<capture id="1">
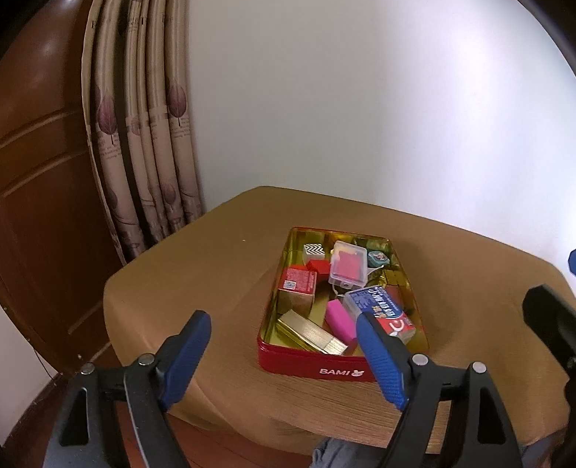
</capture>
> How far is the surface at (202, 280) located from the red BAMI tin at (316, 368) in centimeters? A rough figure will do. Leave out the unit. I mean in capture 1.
25
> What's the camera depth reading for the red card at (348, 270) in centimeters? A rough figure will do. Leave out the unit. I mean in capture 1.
32
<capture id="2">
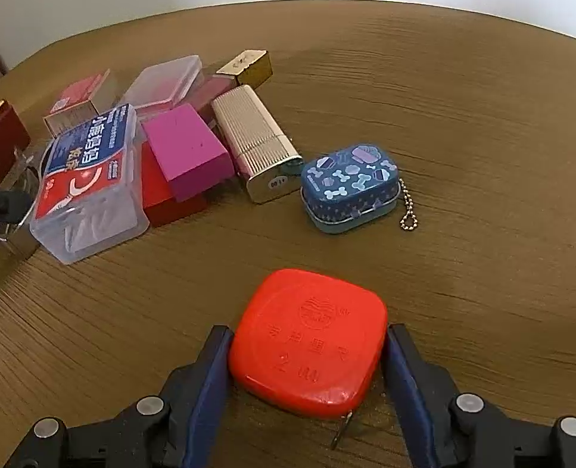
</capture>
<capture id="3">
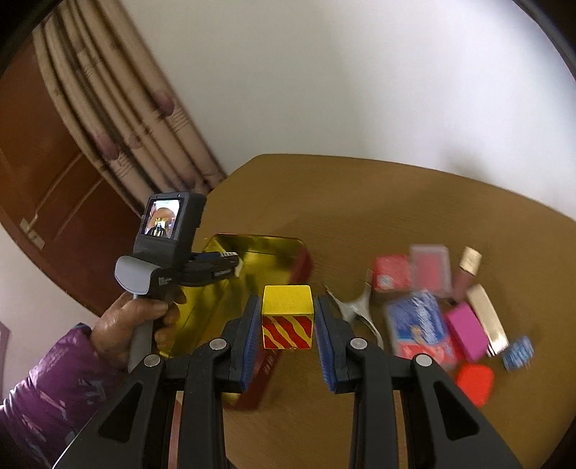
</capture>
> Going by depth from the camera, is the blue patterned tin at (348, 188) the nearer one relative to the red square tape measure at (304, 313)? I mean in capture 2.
No.
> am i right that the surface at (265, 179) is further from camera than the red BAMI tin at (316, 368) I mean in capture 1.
Yes.
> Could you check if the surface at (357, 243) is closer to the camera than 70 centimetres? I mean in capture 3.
Yes.
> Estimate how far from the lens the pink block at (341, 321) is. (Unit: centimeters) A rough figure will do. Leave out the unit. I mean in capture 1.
26
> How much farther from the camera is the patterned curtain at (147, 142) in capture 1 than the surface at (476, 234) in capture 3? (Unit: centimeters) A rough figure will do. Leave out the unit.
42
